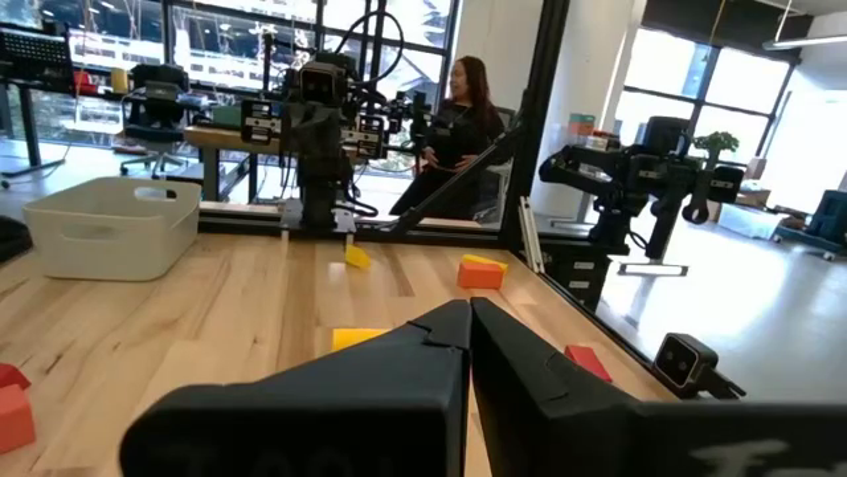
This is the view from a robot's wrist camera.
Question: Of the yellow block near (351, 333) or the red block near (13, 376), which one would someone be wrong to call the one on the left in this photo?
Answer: The yellow block.

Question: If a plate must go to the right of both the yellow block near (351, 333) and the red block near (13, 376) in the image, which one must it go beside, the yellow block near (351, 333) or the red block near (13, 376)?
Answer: The yellow block.

